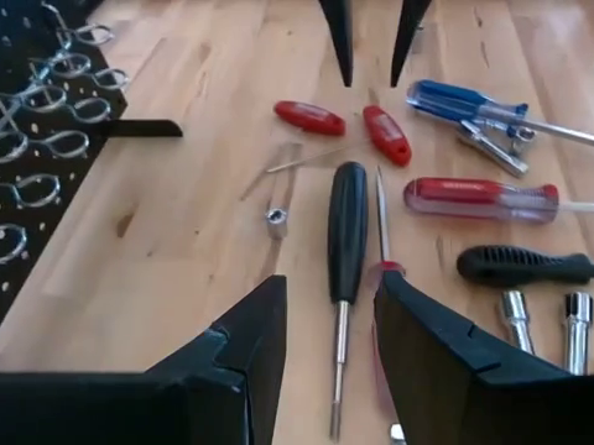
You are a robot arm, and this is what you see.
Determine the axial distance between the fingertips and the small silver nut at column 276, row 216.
About 19.3 centimetres.
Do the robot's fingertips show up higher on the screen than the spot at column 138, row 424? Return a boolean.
True.
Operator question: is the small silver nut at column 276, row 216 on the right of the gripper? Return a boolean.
false
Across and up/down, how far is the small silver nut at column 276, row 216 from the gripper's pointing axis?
2.6 centimetres to the left; 4.2 centimetres down.
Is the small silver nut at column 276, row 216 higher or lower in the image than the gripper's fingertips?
Higher.
